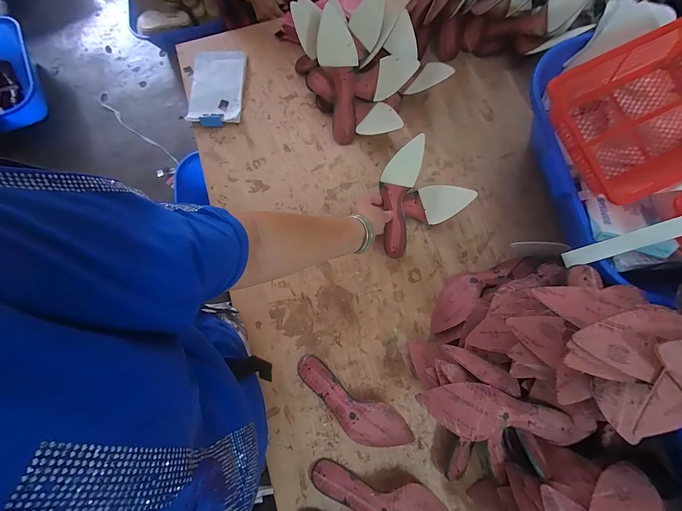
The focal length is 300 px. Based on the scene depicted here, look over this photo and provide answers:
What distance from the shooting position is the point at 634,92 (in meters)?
0.546

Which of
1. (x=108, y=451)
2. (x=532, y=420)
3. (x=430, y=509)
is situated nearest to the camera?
(x=108, y=451)

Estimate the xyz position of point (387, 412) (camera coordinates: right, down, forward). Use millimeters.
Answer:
(87, 296, 569)

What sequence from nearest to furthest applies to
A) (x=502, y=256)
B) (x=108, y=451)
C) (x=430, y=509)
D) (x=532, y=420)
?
(x=108, y=451) < (x=532, y=420) < (x=430, y=509) < (x=502, y=256)

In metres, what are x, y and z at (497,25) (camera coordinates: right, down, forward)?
(0.387, -0.571, 0.750)

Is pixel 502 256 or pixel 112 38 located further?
pixel 112 38

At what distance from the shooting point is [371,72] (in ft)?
2.310

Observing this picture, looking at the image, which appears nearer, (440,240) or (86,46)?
(440,240)

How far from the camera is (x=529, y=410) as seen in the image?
1.602 feet

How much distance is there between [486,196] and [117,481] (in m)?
0.748

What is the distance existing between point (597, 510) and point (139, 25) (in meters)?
2.382

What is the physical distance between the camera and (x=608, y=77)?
52.9 centimetres

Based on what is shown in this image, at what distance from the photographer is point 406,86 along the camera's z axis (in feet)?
2.345

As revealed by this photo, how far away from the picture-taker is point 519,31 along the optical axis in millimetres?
738

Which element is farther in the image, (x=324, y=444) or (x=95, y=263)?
(x=324, y=444)

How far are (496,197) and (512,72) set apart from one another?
0.334 m

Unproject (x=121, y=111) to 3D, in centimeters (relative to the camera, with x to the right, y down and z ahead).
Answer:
(-120.6, -79.3, 166.0)

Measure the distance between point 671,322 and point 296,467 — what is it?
0.624 meters

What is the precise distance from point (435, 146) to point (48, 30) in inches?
99.18

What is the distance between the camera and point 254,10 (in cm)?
88.0

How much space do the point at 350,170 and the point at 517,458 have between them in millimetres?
648

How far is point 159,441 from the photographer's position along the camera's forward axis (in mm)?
182

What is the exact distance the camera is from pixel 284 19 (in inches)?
31.20
